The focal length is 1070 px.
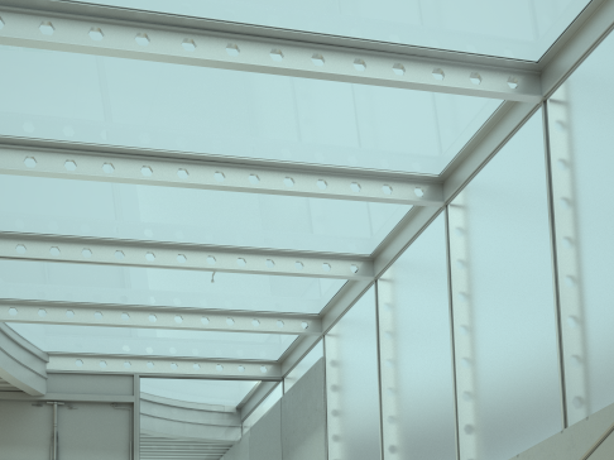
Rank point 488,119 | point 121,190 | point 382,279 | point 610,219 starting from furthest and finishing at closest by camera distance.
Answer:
point 382,279
point 121,190
point 488,119
point 610,219

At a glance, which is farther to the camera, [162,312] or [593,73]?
[162,312]

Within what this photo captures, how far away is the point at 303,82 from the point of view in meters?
8.55

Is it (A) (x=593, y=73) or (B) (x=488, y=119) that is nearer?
(A) (x=593, y=73)

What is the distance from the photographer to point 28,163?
930 cm

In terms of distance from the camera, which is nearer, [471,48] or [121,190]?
[471,48]

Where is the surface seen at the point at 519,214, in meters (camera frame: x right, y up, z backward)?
(1.63, 0.10, -8.64)

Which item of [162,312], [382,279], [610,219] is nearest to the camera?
[610,219]

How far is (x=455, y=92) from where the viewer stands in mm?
8390

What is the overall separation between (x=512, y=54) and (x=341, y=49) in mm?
1262

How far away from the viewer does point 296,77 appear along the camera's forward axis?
848 centimetres

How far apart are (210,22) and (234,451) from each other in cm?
722

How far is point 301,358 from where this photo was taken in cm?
1370

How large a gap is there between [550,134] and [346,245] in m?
3.26

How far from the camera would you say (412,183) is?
32.9 feet

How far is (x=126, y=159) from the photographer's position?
9241mm

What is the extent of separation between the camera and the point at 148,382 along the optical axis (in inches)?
545

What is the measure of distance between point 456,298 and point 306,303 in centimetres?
338

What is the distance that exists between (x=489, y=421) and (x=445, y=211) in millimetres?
2183

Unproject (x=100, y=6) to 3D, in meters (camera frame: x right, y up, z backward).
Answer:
(-1.30, 1.32, -7.57)

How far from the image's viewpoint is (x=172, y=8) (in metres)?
7.65

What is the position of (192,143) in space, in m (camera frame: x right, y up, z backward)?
(-0.91, 0.63, -9.21)

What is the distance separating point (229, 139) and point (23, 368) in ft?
16.8
